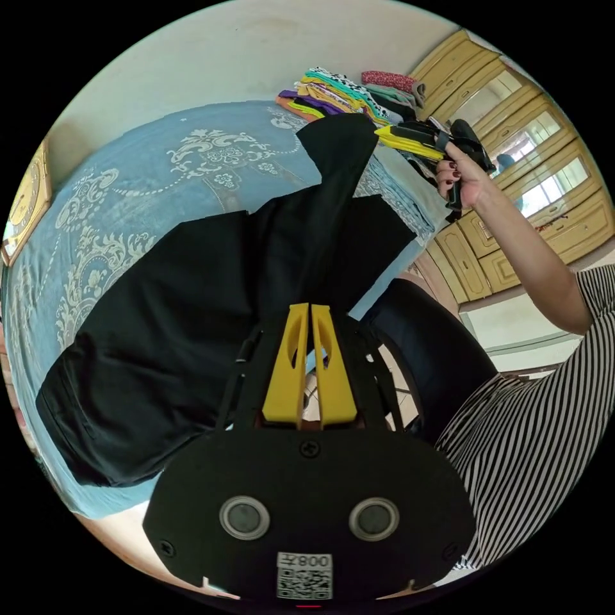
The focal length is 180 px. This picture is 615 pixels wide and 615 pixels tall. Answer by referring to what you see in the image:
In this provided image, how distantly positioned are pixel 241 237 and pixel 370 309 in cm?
40.7

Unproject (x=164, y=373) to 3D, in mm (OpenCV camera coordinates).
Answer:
(-250, 104, 240)

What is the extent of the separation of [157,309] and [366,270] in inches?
19.64

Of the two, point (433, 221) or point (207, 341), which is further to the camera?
point (433, 221)

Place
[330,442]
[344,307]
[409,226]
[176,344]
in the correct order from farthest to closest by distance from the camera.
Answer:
[409,226] > [344,307] > [176,344] > [330,442]

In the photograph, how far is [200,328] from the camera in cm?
28.0

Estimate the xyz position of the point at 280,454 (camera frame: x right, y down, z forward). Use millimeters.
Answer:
(-9, 44, 46)

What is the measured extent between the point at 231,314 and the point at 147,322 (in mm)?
165

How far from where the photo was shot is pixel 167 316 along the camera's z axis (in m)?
0.263

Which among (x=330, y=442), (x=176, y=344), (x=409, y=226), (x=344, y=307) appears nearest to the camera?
(x=330, y=442)

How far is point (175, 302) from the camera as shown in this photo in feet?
0.893

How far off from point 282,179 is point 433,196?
0.895m

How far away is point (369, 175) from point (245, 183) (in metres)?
0.580

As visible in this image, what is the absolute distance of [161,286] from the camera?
264 mm

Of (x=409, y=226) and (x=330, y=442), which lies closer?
(x=330, y=442)

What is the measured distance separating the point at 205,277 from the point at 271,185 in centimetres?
37.3

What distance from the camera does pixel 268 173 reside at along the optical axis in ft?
1.564

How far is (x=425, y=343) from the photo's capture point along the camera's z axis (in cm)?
44.2

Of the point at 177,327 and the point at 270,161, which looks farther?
the point at 270,161

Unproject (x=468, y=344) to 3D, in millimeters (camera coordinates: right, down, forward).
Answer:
(433, 86, 372)

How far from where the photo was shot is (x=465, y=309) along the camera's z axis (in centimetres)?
196.1

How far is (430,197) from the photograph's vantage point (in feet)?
2.459

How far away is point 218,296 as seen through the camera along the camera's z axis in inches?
12.03
